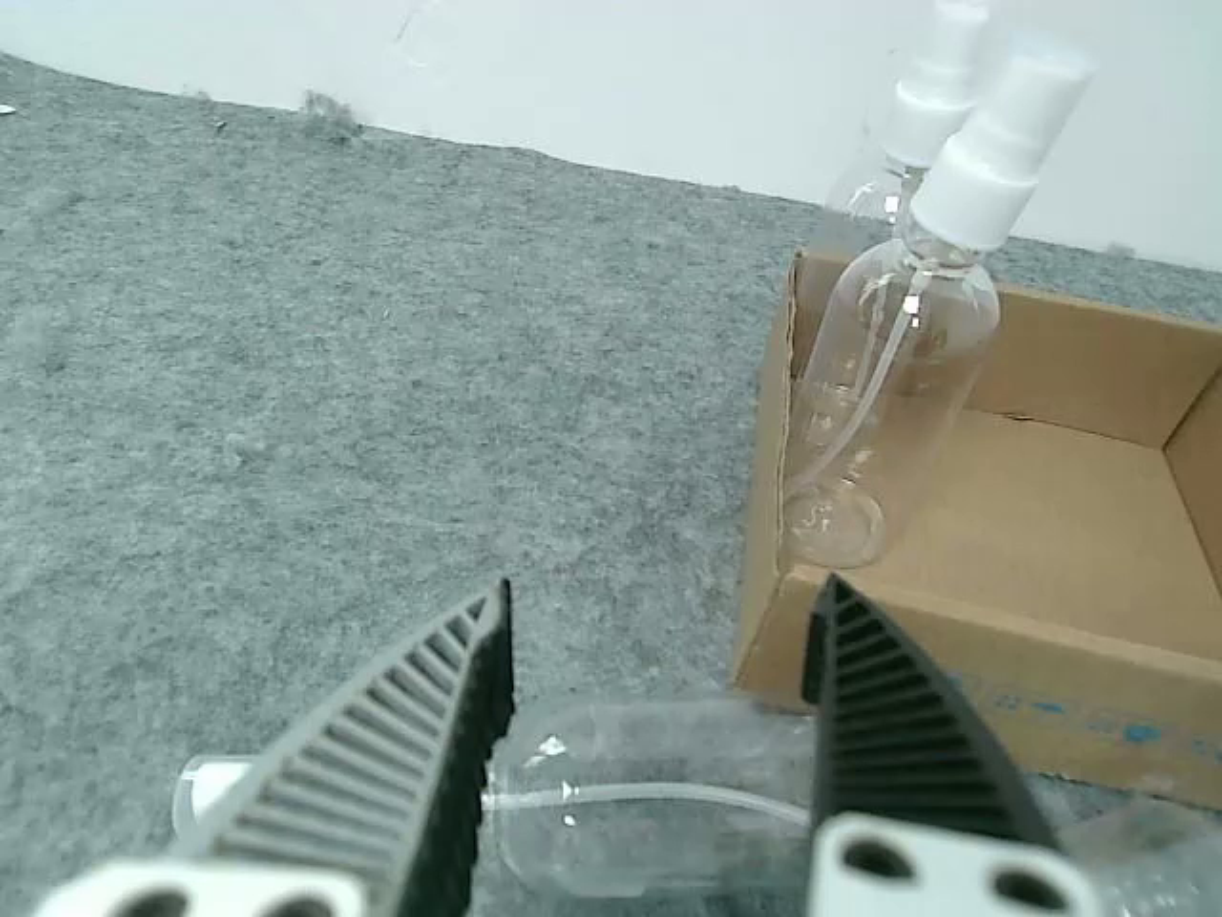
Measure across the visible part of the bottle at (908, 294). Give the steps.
Physical size: about 4.0 cm
Edges: (846, 268), (993, 331)
Apparent size = sqrt((993 - 846)^2 + (331 - 268)^2) = 160 px
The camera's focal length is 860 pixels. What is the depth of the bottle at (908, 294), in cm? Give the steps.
Depth = focal length * physical size / apparent size = 860 * 4.0 / 160 = 21.5 cm
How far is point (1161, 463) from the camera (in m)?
0.324
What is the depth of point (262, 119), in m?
0.453
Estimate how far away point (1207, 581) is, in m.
0.283
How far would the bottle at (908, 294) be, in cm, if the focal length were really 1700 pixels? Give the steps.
Depth = focal length * physical size / apparent size = 1700 * 4.0 / 160 = 42.5 cm
